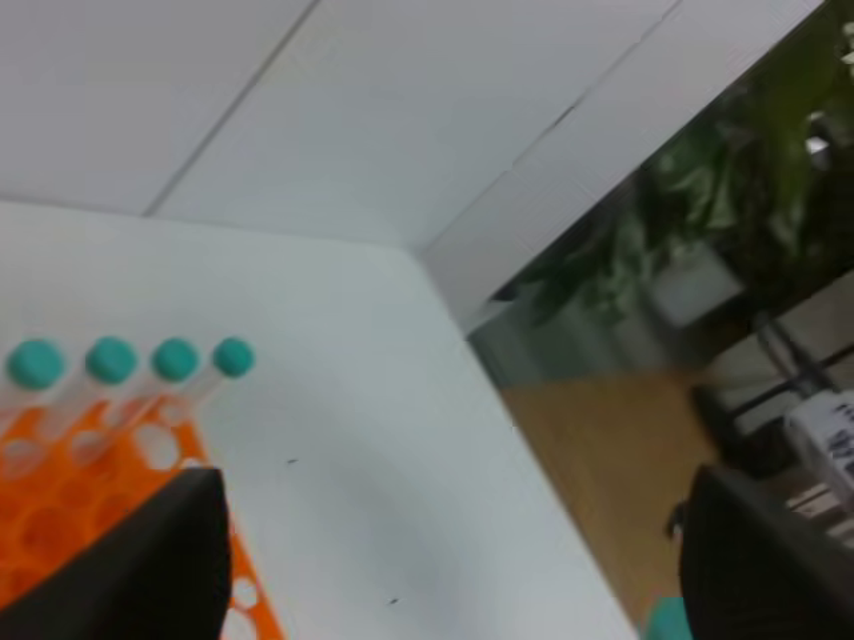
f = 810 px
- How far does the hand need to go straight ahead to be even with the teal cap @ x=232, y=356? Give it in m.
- Approximately 0.275 m.
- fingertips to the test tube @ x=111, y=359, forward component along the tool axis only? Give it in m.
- Approx. 0.219 m.
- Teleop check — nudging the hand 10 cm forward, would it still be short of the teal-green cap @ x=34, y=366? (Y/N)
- Y
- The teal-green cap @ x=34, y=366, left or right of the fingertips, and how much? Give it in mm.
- Best guess: 162 mm left.
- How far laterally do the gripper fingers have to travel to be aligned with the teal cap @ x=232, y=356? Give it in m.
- About 0.106 m left.
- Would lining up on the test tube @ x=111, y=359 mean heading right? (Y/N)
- N
